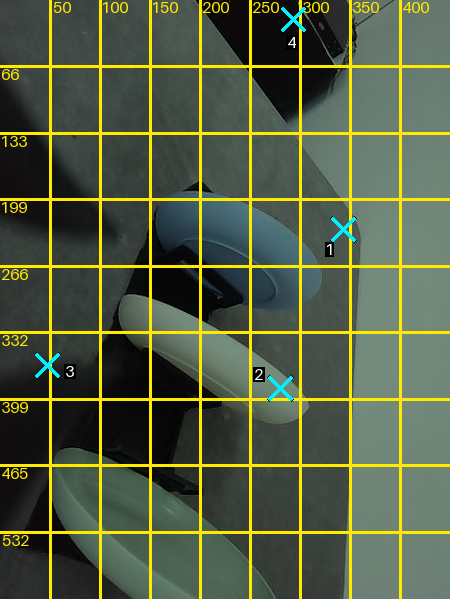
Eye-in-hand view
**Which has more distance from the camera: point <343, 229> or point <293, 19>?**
point <293, 19>

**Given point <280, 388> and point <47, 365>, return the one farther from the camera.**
point <47, 365>

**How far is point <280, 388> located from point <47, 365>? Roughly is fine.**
214 mm

